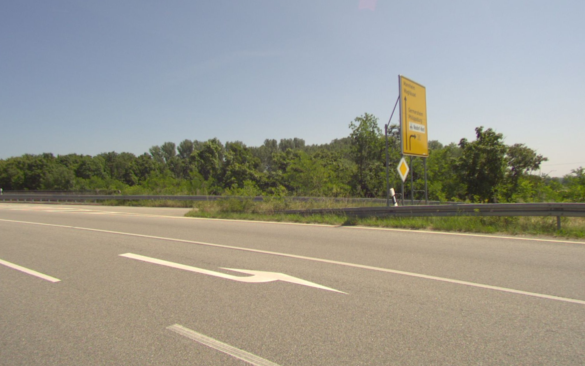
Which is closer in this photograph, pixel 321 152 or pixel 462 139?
pixel 462 139

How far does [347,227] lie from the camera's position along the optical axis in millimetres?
11113

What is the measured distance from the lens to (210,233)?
1047cm

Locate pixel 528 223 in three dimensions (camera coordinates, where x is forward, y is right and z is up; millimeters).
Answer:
(9805, 5817, -968)

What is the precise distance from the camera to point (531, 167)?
23631 millimetres

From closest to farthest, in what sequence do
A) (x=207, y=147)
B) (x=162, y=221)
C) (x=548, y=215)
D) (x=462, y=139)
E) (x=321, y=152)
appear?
(x=548, y=215) < (x=162, y=221) < (x=462, y=139) < (x=207, y=147) < (x=321, y=152)

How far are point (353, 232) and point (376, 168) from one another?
16.8 metres

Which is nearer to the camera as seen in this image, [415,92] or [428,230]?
[428,230]

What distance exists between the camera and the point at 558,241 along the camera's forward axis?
8.17m

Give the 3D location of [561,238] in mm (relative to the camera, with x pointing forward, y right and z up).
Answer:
(8385, 5660, -1132)

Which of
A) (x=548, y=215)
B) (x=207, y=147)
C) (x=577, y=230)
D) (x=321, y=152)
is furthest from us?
(x=321, y=152)

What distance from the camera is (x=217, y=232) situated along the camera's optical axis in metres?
10.7

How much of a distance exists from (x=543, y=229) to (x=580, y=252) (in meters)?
2.09

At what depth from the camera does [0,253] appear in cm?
775

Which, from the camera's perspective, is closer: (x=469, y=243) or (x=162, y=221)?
(x=469, y=243)

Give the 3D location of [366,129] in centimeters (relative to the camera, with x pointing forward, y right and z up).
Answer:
(2669, 503, 355)

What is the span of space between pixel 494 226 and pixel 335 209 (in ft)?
15.1

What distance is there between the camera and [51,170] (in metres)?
75.6

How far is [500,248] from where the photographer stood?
7.44 meters

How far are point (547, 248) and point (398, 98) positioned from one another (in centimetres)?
614

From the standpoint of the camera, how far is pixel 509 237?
8663 mm

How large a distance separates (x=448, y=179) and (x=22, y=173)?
81322 mm

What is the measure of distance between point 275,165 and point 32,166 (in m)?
68.8
